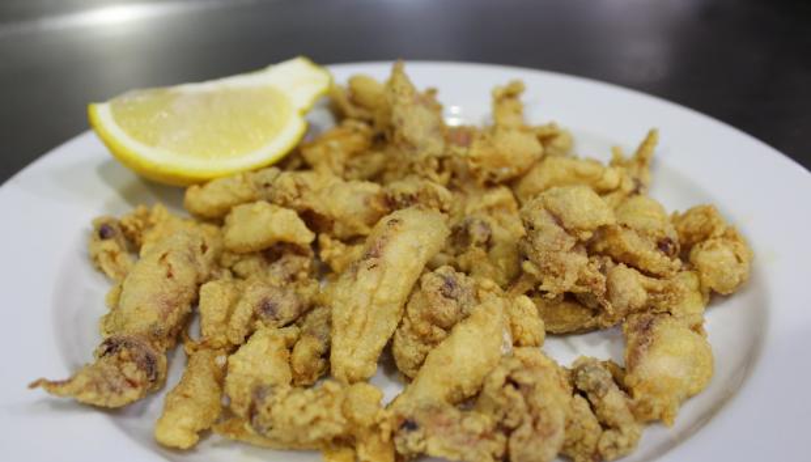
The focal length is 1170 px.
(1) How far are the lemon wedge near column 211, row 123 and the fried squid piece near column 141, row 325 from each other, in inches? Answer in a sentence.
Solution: A string stretched from the lemon wedge near column 211, row 123 to the fried squid piece near column 141, row 325 would measure 3.1 in.
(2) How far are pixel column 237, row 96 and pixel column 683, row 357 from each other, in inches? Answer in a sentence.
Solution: A string stretched from pixel column 237, row 96 to pixel column 683, row 357 would measure 6.2 in.
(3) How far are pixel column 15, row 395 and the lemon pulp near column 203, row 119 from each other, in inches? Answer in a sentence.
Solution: A string stretched from pixel column 15, row 395 to the lemon pulp near column 203, row 119 would measure 4.2 in.
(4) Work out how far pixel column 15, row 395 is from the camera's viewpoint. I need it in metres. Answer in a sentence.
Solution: Measured from the camera, pixel column 15, row 395 is 0.273 m away.
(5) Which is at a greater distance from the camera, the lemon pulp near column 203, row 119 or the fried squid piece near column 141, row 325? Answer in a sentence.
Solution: Comparing how far the lemon pulp near column 203, row 119 and the fried squid piece near column 141, row 325 are from the camera, the farther is the lemon pulp.
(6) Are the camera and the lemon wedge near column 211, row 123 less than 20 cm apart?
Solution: no
